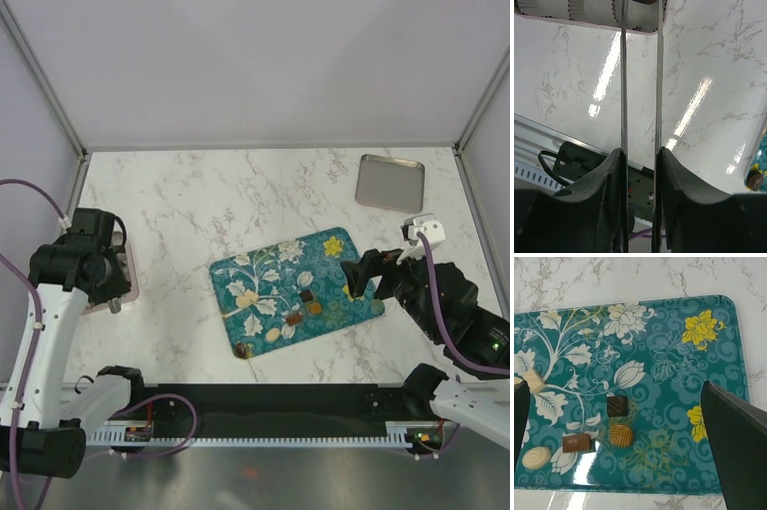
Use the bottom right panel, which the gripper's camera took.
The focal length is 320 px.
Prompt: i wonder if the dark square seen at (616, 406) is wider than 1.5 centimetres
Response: Yes

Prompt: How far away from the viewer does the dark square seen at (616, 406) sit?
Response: Approximately 41.4 centimetres

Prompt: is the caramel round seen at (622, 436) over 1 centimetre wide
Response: Yes

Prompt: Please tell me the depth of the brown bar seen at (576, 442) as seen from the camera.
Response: Approximately 40.2 centimetres

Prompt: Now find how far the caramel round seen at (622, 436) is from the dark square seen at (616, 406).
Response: Approximately 4.0 centimetres

